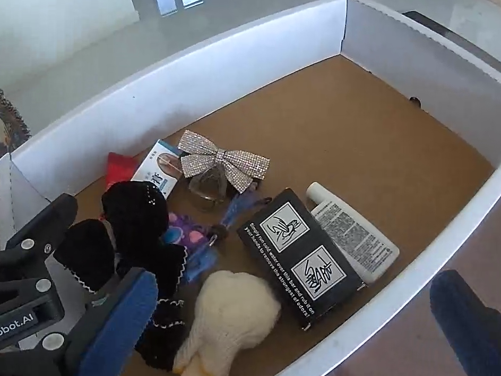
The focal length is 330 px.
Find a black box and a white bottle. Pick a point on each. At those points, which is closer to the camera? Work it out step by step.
Black box: at (316, 278), depth ≈ 24.1 cm
White bottle: at (363, 245), depth ≈ 28.0 cm
Comparison: 24.1 < 28.0
Closer to the camera: black box
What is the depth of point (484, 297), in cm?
25.6
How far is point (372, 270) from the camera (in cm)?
27.0
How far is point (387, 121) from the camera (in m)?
0.386
